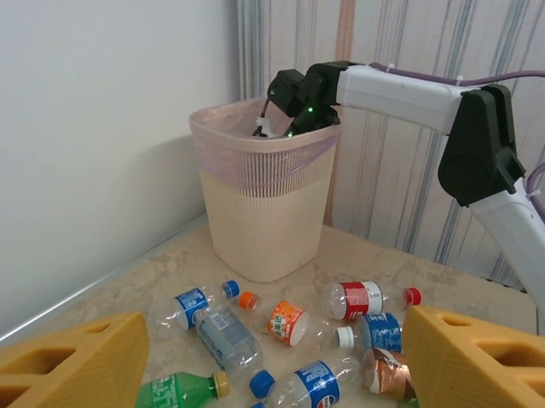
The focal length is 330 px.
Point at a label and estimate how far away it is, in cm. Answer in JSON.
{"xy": [317, 377], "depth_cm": 42.2}
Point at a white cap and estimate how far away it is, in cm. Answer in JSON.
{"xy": [345, 335], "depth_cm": 49.5}
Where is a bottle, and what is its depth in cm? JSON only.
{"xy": [349, 301], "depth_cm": 53.3}
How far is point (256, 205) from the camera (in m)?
0.562
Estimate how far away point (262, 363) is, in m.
0.475
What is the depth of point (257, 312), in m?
0.581
